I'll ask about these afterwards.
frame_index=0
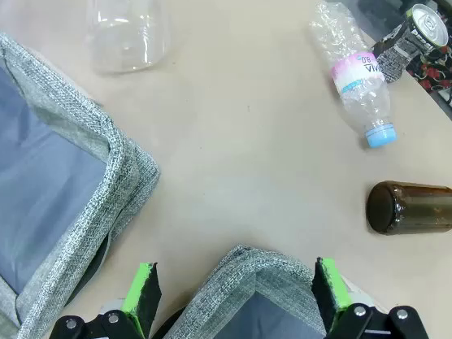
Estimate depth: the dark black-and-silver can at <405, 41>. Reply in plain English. The distance between the lens and the dark black-and-silver can at <405, 41> is 25 cm.
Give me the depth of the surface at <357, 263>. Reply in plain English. The camera depth at the surface at <357, 263> is 27 cm.
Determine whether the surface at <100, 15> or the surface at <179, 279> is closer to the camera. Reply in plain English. Between the surface at <100, 15> and the surface at <179, 279>, the one more in the foreground is the surface at <179, 279>.
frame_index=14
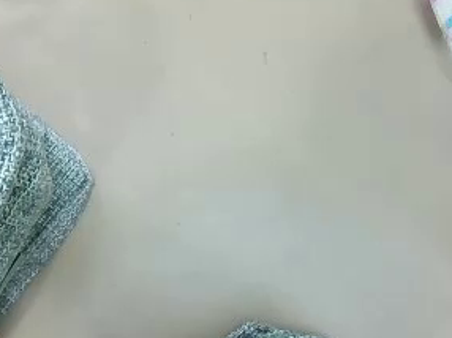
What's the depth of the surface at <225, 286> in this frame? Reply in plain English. Seen from the camera, the surface at <225, 286> lies at a depth of 26 cm.
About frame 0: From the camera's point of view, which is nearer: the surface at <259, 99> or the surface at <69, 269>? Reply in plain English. The surface at <259, 99> and the surface at <69, 269> differ in depth, and the closer of them is the surface at <69, 269>.
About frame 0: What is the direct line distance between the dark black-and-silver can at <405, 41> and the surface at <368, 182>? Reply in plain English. Measured point to point, the dark black-and-silver can at <405, 41> and the surface at <368, 182> are 16 cm apart.
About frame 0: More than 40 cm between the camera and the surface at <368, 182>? Nope.
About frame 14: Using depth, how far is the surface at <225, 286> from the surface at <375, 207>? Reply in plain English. The surface at <375, 207> lies at a distance from the surface at <225, 286> of about 9 cm.
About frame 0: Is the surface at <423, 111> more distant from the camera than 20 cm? Yep.
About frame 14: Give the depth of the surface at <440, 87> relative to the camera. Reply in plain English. Relative to the camera, the surface at <440, 87> sits at a depth of 30 cm.
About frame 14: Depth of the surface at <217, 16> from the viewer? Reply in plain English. As far as I can tell, the surface at <217, 16> is 29 cm from the camera.
